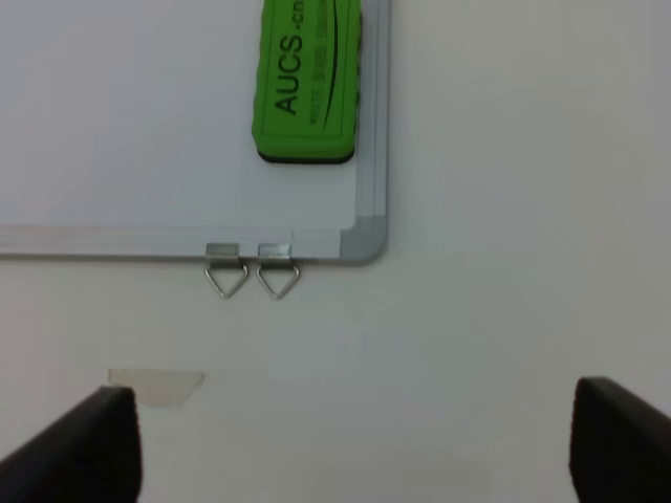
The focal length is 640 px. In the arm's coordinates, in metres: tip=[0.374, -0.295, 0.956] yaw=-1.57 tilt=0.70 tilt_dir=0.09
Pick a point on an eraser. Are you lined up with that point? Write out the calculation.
Eraser: pixel (306, 79)
Spot straight below the gripper: (359, 436)
Offset right in the image ≈ -0.028 m
Offset up in the image ≈ 0.200 m
Image right, in the arm's axes = (cos(yaw), sin(yaw)) = (cos(-1.57), sin(-1.57)) = (0.001, -1.000)
Image up, in the arm's axes = (-sin(yaw), cos(yaw)) = (1.000, 0.001)
Move = offset right × image right + offset up × image up = -0.028 × (0.001, -1.000) + 0.200 × (1.000, 0.001) = (0.200, 0.028) m
Goal = tip + move = (0.374, -0.295) + (0.200, 0.028) = (0.574, -0.267) m
Length of the move = √(0.200² + 0.028²) = 0.202 m
Lined up (within 0.02 m)? 0.202 ≥ 0.02, so no
